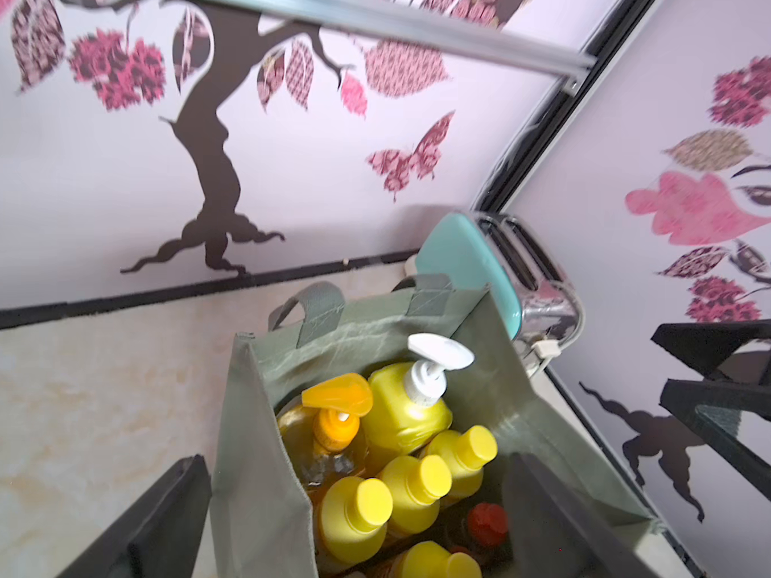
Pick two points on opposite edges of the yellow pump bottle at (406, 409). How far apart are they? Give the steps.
True span ≈ 12.2 cm
Edge pixels: (388, 462), (433, 334)
Apparent span = √((433 − 388)² + (462 − 334)²) = 136 px
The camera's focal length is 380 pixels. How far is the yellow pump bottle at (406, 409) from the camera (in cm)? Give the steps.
Distance from the camera = focal length × true span / apparent span = 380 × 12.2 / 136 = 34.1 cm
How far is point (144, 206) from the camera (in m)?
0.500
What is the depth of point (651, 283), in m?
0.661
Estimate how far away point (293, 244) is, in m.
0.697
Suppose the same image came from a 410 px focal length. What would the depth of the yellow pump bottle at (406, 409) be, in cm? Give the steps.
Distance from the camera = focal length × true span / apparent span = 410 × 12.2 / 136 = 36.8 cm
